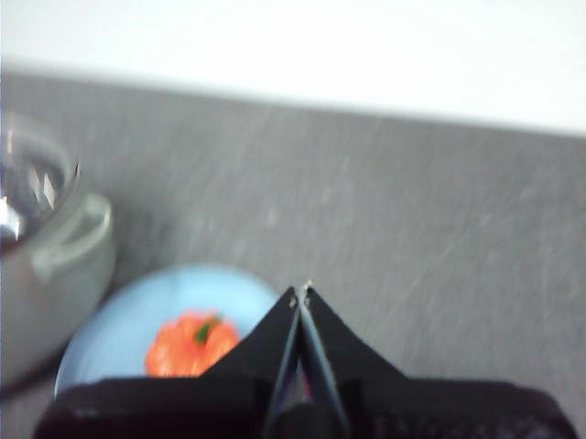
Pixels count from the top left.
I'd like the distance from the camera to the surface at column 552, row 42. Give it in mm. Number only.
638
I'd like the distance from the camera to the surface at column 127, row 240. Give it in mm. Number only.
494
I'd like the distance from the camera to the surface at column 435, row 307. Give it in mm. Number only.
429
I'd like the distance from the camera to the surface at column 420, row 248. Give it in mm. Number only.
496
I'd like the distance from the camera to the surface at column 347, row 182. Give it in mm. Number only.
599
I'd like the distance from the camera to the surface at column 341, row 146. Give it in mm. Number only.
676
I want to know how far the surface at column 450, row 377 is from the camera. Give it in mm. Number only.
371
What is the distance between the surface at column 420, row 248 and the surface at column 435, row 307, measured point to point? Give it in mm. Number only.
88
